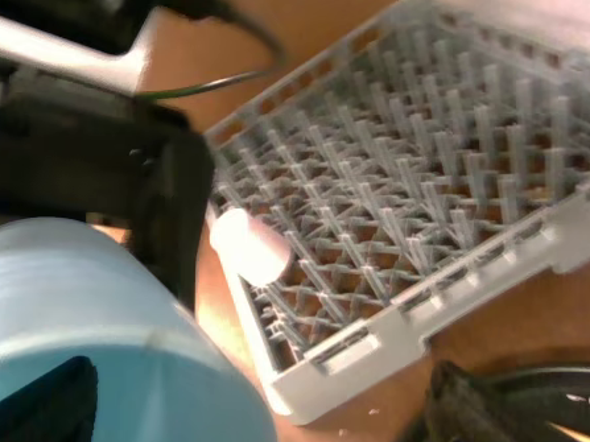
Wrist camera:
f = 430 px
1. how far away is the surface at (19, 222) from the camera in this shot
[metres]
It's about 0.144 m away.
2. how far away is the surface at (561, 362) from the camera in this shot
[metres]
It's about 0.403 m away.
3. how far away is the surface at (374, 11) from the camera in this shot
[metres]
It's about 0.868 m away.
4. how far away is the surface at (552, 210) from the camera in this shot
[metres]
It's about 0.394 m away.
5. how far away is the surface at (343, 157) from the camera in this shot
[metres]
It's about 0.646 m away.
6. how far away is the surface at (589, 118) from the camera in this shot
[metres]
It's about 0.507 m away.
